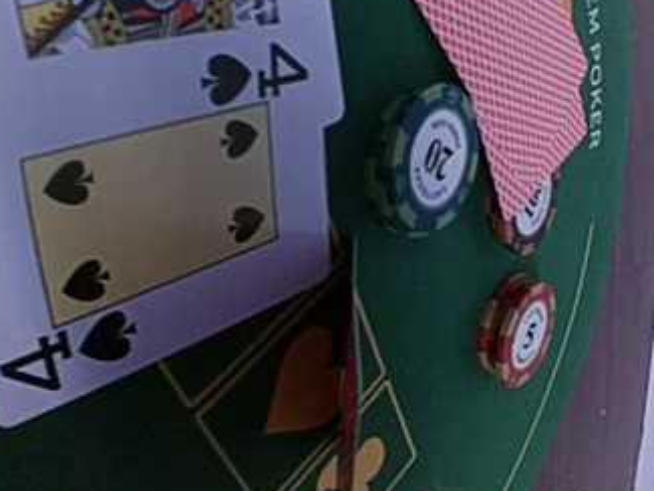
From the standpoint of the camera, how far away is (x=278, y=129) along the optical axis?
0.146 meters

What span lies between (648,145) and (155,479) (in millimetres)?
326

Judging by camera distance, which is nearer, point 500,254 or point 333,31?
point 333,31

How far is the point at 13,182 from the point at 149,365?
0.048 metres

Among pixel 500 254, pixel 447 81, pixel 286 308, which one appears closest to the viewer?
pixel 286 308

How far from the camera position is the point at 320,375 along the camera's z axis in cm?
17.8

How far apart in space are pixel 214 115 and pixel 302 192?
0.105 feet

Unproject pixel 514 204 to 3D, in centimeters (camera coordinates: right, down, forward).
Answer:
(6.0, -1.3, 21.3)

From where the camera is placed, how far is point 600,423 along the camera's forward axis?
0.404 meters

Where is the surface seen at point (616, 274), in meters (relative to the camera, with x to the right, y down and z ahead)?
(0.160, 0.019, 0.355)

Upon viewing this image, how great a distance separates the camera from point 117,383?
0.427ft

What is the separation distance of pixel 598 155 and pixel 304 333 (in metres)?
0.186

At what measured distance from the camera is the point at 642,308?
421mm

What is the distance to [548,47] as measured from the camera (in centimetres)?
21.5

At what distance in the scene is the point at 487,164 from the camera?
202 mm

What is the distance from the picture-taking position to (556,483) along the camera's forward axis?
36.2 centimetres

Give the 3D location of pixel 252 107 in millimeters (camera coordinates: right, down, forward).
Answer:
(-16, -28, 139)

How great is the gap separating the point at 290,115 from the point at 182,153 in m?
0.030

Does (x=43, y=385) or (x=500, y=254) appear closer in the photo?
(x=43, y=385)

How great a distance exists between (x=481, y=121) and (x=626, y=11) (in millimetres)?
150

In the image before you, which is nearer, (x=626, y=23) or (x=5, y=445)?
(x=5, y=445)

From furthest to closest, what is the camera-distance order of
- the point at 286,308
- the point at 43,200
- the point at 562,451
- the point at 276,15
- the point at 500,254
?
the point at 562,451
the point at 500,254
the point at 286,308
the point at 276,15
the point at 43,200

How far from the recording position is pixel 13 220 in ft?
0.350
